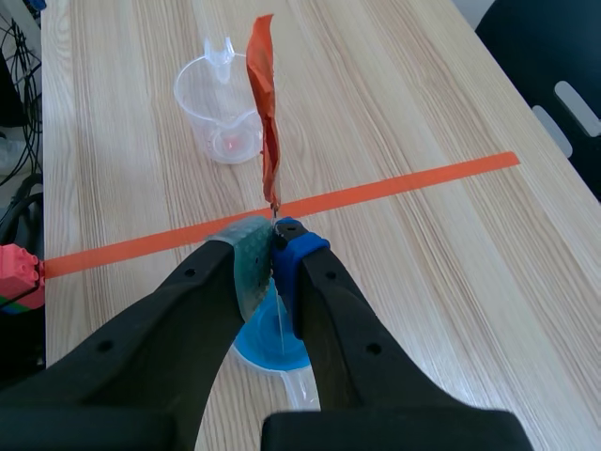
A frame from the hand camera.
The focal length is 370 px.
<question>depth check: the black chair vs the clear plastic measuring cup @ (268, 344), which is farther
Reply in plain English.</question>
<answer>The black chair is further.</answer>
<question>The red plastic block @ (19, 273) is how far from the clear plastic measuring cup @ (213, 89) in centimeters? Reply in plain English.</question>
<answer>Somewhere around 25.5 centimetres.</answer>
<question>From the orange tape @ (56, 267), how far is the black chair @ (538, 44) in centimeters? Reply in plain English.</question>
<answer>Estimated: 73.7 centimetres.</answer>
